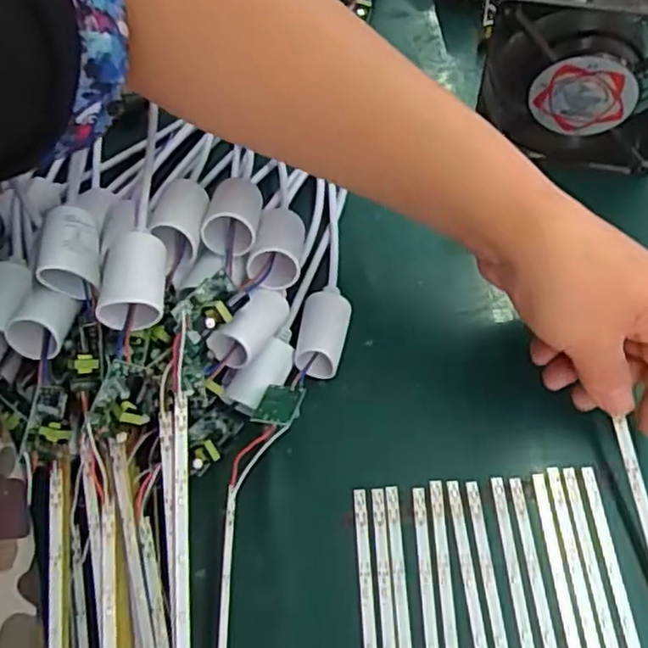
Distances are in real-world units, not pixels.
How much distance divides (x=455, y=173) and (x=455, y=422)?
0.147 m

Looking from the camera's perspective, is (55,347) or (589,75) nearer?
(55,347)

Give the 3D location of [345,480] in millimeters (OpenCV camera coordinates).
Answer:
(12, 85, 361)

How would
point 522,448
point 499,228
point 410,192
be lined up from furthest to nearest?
point 522,448 > point 410,192 > point 499,228

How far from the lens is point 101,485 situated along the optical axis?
32.2 cm

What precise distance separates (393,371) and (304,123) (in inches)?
5.95

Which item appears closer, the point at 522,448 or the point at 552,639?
the point at 552,639

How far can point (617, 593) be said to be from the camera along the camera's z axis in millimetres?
332

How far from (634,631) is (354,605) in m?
0.136

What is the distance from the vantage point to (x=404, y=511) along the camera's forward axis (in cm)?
35.3

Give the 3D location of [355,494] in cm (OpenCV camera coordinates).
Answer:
(1.7, 9.2, 35.8)

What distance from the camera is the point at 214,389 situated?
1.169 feet

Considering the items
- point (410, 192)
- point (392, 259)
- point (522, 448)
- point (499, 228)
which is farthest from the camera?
point (392, 259)

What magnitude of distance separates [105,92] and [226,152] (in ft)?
0.548

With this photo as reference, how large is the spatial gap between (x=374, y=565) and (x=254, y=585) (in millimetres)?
62

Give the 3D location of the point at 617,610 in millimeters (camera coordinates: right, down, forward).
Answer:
(145, 141, 329)

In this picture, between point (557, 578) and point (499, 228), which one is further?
point (557, 578)

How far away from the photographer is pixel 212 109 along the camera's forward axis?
337 mm

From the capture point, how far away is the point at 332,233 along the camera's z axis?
0.432 m

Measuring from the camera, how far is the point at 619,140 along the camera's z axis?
1.400 ft

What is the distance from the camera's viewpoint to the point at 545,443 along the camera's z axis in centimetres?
36.4

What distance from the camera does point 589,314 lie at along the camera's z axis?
11.55 inches

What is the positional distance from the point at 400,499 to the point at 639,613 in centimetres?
12.7
